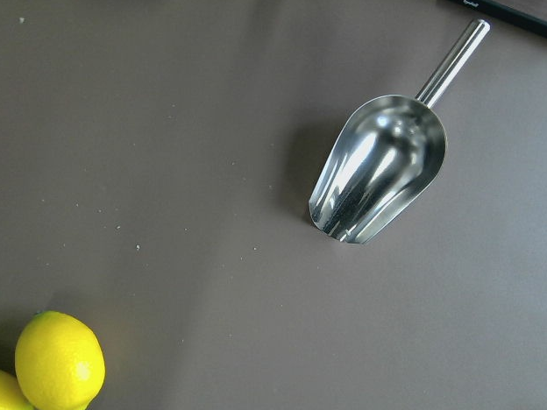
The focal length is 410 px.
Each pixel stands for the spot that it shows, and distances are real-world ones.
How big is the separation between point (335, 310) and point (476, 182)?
0.195m

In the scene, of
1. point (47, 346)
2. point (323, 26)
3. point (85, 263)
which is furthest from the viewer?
point (323, 26)

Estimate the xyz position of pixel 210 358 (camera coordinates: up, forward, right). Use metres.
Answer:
(-0.149, 0.392, -0.060)

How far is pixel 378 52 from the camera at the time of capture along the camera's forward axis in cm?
41.8

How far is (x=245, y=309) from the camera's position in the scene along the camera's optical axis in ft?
1.299

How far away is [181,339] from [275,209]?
15.5 centimetres

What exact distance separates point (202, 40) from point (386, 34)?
7.47 inches

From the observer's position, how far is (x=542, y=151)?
419 millimetres

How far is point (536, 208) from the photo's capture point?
1.362ft

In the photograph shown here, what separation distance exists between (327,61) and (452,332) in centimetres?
30.2

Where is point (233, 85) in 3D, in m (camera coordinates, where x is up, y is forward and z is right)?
(0.121, 0.410, -0.040)

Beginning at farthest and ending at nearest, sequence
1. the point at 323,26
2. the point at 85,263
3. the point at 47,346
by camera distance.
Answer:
the point at 323,26
the point at 85,263
the point at 47,346

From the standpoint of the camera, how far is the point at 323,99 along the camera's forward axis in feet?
1.354

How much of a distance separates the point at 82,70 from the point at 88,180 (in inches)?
4.36

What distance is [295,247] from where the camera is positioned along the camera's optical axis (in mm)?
402

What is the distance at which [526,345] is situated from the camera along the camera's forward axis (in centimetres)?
40.6

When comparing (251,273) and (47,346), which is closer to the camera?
(47,346)

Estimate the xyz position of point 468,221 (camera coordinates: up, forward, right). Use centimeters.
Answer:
(-1.7, 41.1, 19.8)

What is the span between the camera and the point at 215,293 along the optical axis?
1.298ft

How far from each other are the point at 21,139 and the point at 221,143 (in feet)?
0.638

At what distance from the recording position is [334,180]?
384 millimetres

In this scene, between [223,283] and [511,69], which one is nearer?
[223,283]

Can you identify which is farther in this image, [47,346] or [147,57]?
[147,57]
